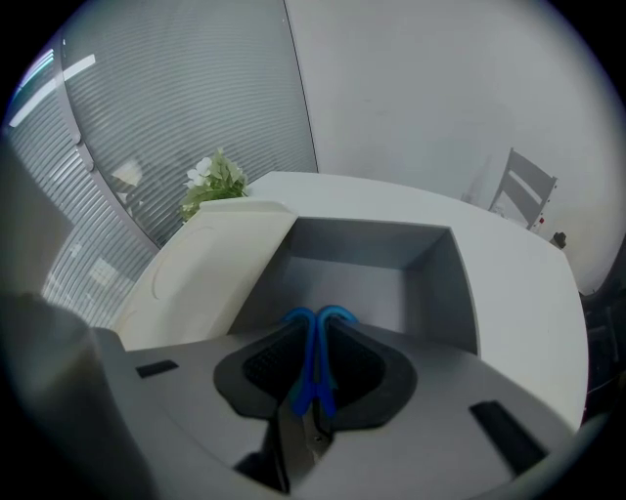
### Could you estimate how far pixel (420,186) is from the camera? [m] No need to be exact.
0.88 m

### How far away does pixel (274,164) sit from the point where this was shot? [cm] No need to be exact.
78 cm

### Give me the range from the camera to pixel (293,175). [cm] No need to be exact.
35 cm

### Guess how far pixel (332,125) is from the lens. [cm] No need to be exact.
84 cm

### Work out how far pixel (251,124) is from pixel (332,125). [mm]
568 mm

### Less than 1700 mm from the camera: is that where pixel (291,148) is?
Yes

